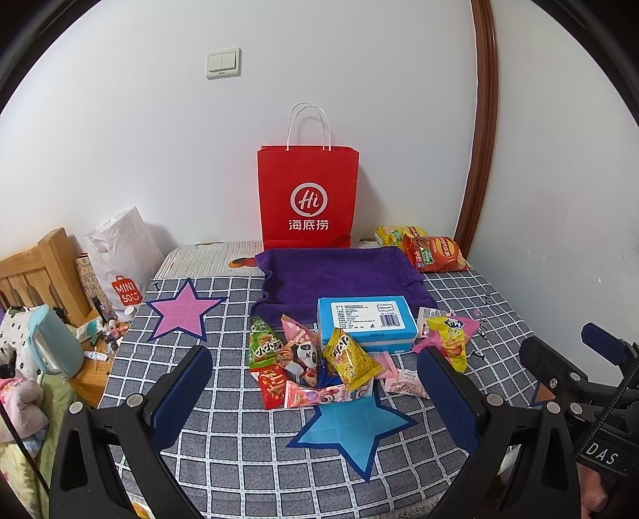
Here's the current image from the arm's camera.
Question: What is the depth value of the point at (x=484, y=333)?
Answer: 41.8 centimeters

Question: Give the depth of the point at (x=412, y=246) relative to the camera.
Answer: 59.7 centimeters

Question: Of the point at (x=392, y=163) and the point at (x=179, y=164), which lies nearer to the camera?
Answer: the point at (x=179, y=164)

Question: Which one is more in the foreground, the point at (x=385, y=253) or the point at (x=322, y=318)?
Answer: the point at (x=322, y=318)

Question: Give me the range from the camera to the point at (x=390, y=193).
Answer: 69.4 centimeters

